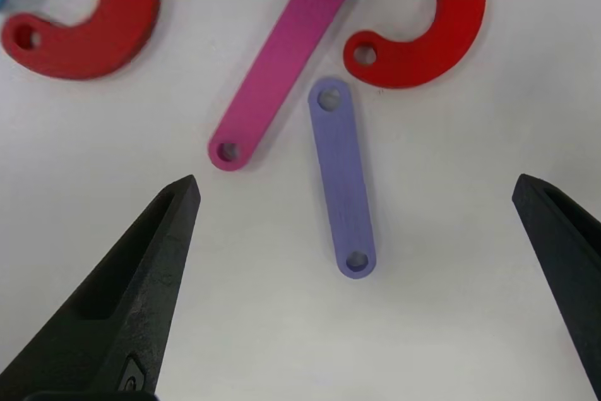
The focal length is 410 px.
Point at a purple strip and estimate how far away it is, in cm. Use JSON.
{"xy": [341, 177], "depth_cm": 17.6}
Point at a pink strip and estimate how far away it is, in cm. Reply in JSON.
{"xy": [283, 70], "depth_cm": 16.7}
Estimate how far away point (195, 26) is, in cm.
16.8
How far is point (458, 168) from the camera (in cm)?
18.3
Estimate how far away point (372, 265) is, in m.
0.184
